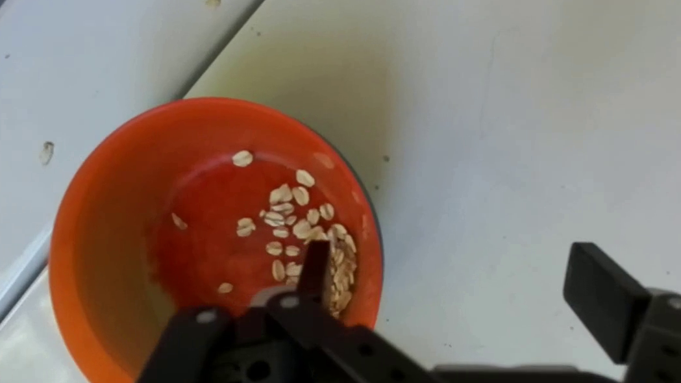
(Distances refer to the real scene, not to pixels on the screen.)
The point at 289,305 and the point at 540,85 sit about 166 millimeters from each other.
The point at 540,85 has a depth from the camera of 218 millimeters.
Looking through the camera, the point at 95,269 is about 181 millimeters away.
Relative to the camera, the point at 289,305 sits at a depth of 115 millimeters.
The distance of the point at 95,269 from the point at 110,290 is about 11 millimeters.
The point at 276,312 lies at roughly 112 millimeters from the camera.
The distance between the camera and the point at 110,290 comes out to 187 millimeters.
